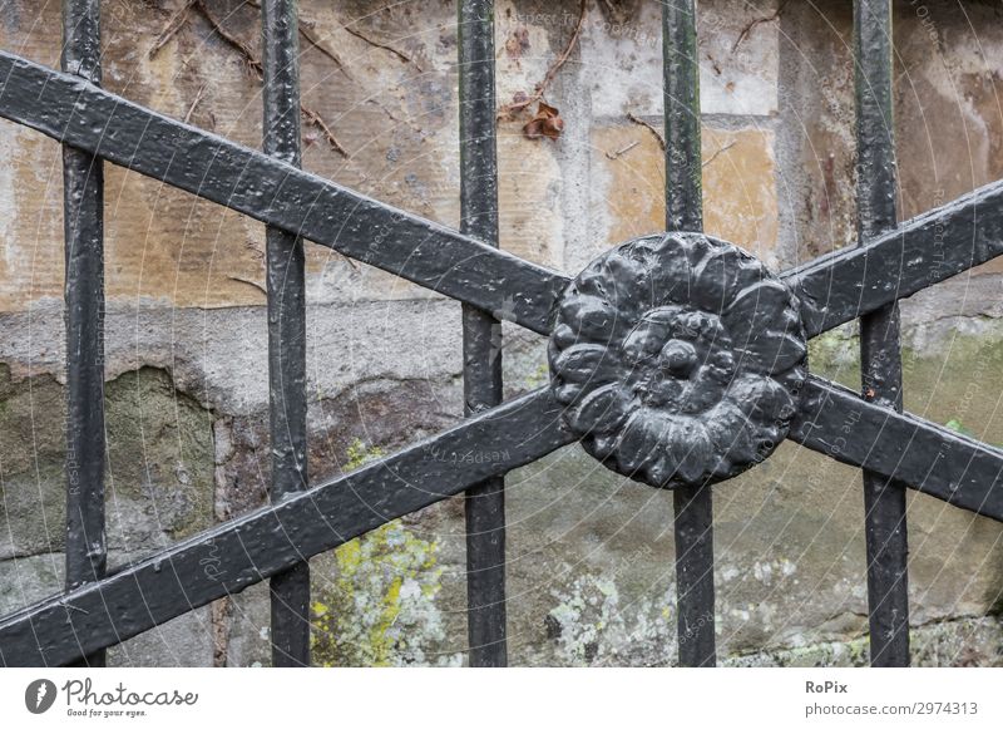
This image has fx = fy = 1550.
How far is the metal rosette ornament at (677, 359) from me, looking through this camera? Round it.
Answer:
89 centimetres
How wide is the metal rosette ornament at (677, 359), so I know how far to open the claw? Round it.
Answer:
15 centimetres
